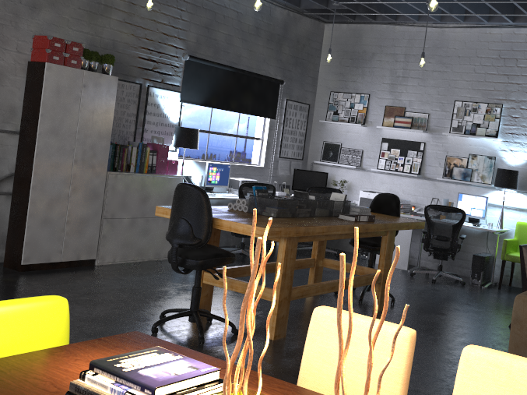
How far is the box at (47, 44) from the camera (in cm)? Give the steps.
Edges: (33, 41), (66, 45)
Physical span ~ 33.0 cm
Span in the image = sqrt((66 - 33)**2 + (45 - 41)**2) = 33 px
Focal length ~ 690 px
Depth = focal length * physical span / span in the image = 690 * 33.0 / 33 = 690.0 cm
